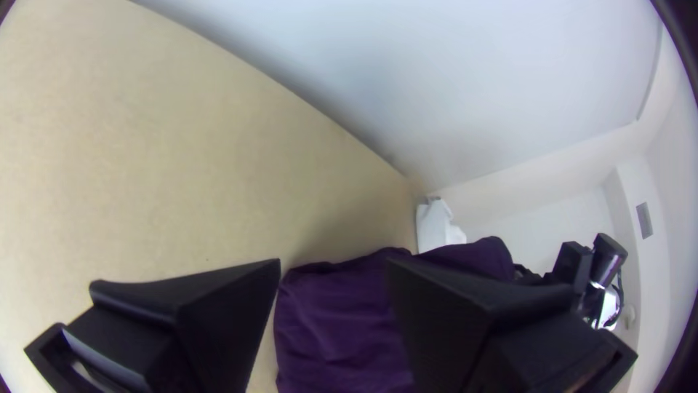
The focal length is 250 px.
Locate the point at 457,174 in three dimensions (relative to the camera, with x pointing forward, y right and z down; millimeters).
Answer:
(1011, 562, -120)

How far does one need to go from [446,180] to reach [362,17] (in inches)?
33.76

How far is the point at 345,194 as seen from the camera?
15.25 inches

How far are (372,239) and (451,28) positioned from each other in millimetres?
468

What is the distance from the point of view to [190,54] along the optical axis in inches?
8.63

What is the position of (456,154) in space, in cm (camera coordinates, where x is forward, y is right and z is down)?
(85.5, 47.6, -17.7)

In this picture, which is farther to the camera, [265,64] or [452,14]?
[265,64]

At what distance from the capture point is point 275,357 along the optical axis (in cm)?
21.2

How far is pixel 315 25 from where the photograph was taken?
41.1 cm

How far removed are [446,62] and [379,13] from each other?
205 mm

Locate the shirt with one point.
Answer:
[342, 327]

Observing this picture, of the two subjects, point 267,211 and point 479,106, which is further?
point 479,106

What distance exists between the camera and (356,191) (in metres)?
0.414

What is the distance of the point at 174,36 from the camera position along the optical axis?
20.3 cm

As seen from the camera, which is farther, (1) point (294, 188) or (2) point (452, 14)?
(2) point (452, 14)

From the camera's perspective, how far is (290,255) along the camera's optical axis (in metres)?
0.269

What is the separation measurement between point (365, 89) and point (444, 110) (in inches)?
9.87

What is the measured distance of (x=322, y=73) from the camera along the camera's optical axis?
529 mm
